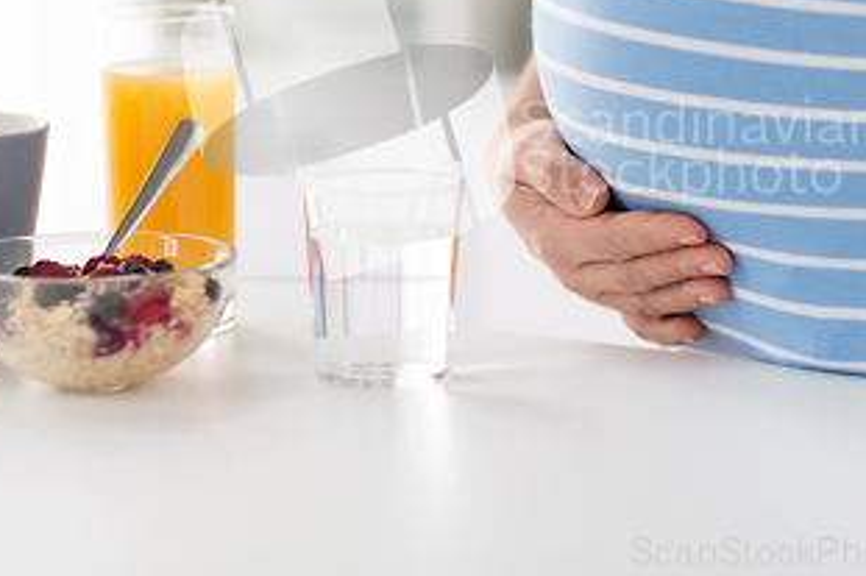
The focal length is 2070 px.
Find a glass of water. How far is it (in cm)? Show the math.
Location: (382, 274)
Endpoints: (382, 171), (382, 388)
Size in the image = 388 − 171 = 217 px
True size ≈ 9.1 cm
Depth = focal length × true size / size in the image = 2070 × 9.1 / 217 = 86.8 cm
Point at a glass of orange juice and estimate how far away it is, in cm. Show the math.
Location: (168, 96)
Endpoints: (157, 4), (215, 332)
Size in the image = √((215 − 157)² + (332 − 4)²) = 333 px
True size ≈ 15.3 cm
Depth = focal length × true size / size in the image = 2070 × 15.3 / 333 = 95.1 cm
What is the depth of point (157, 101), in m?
0.939
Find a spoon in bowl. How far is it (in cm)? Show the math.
Location: (160, 179)
Endpoints: (109, 251), (196, 121)
Size in the image = √((196 − 109)² + (251 − 121)²) = 156 px
True size ≈ 7.0 cm
Depth = focal length × true size / size in the image = 2070 × 7.0 / 156 = 92.9 cm
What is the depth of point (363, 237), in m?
0.856
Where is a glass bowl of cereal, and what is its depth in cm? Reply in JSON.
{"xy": [93, 304], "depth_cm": 83.2}
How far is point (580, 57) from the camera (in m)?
0.997
